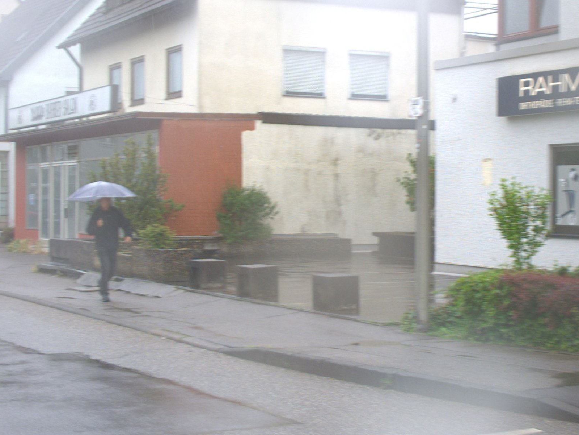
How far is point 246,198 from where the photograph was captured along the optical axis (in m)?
26.9

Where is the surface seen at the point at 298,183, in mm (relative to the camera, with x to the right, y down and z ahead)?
(202, -752, 28040)

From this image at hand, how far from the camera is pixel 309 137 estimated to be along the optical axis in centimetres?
2811

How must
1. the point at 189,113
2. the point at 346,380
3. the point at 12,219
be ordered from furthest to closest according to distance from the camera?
the point at 12,219 → the point at 189,113 → the point at 346,380

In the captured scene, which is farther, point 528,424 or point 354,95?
point 354,95

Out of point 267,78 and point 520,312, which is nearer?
point 520,312

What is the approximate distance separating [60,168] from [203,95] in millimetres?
6038

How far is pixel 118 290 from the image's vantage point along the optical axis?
18.4 meters

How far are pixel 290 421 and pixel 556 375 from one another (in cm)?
354

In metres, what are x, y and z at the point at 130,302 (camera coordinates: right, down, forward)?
(-2.31, 1.23, 18.09)

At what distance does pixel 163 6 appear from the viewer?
31671mm

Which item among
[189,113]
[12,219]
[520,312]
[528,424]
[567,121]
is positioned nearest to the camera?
[528,424]

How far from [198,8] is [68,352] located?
19.2 m

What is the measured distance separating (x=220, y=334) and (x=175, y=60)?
19.6 meters

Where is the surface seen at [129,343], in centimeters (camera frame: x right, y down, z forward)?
(-171, 133, 1321)

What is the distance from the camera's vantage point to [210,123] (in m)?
27.1

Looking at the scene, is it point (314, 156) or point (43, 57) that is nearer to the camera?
point (314, 156)

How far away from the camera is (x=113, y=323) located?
15.5 meters

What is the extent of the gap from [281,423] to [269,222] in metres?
18.4

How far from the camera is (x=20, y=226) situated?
137 feet

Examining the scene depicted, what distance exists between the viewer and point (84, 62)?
46.8 metres

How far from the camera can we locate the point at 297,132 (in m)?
28.0

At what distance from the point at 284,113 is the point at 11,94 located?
71.3 feet
